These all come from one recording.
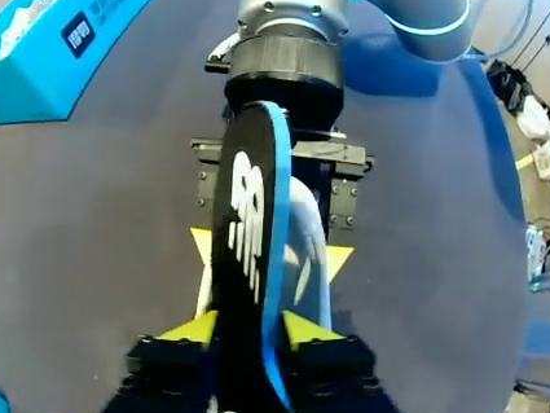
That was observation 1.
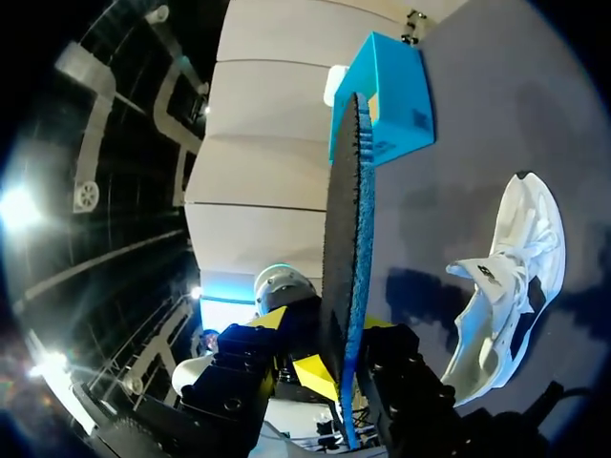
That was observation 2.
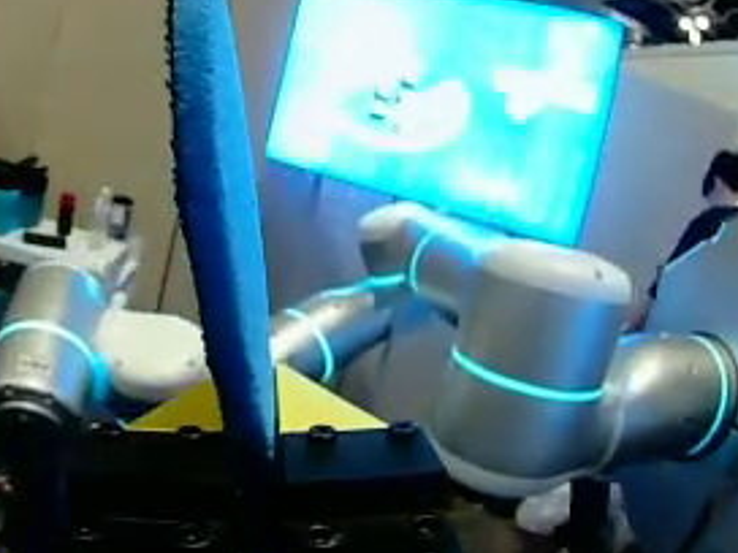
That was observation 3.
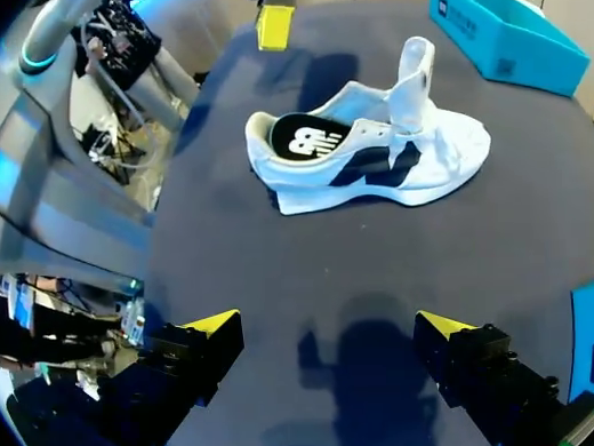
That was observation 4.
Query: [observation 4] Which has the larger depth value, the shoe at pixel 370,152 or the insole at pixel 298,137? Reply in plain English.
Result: The insole is the farther one.
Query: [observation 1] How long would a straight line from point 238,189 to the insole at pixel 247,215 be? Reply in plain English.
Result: Roughly 13 millimeters in a straight line.
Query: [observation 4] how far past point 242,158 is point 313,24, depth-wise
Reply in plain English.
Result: Depth difference is 153 millimeters.
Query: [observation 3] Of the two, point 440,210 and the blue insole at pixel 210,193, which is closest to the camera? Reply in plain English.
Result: The blue insole at pixel 210,193, it seems.
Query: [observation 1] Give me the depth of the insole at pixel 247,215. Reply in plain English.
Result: Maybe 110 millimeters.
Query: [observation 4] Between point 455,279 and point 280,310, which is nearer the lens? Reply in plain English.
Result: Point 455,279 sits closer.
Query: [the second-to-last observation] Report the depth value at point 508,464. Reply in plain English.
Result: Point 508,464 sits about 389 millimeters away.
